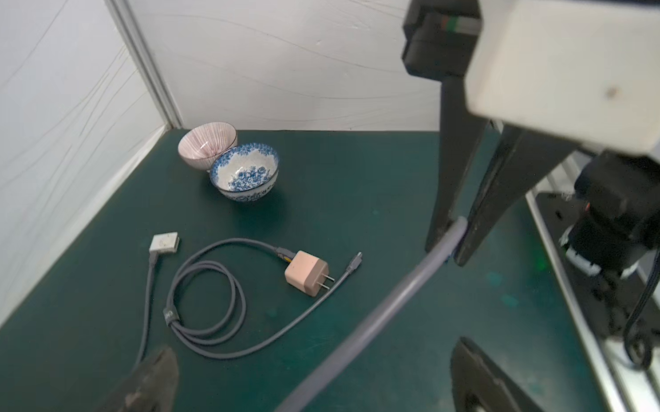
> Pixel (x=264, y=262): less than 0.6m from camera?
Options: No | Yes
Yes
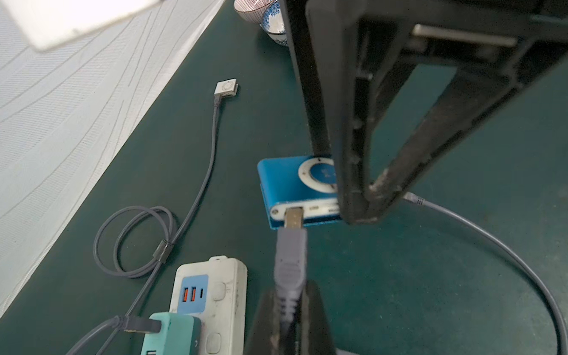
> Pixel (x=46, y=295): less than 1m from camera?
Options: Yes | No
Yes
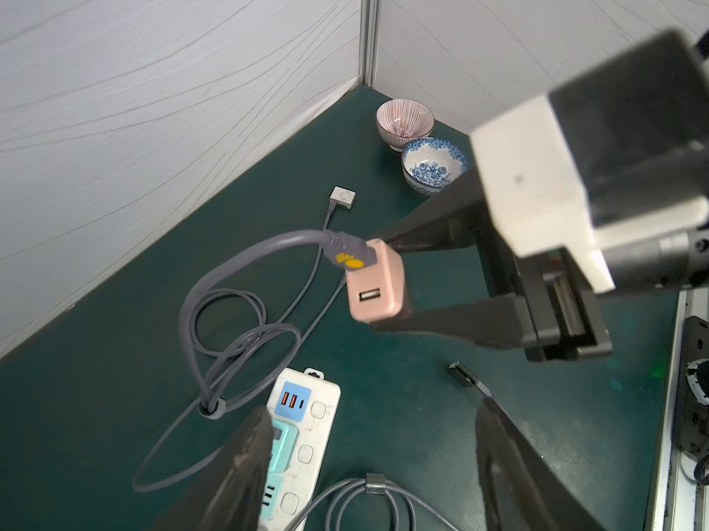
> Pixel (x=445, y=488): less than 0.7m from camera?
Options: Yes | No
Yes
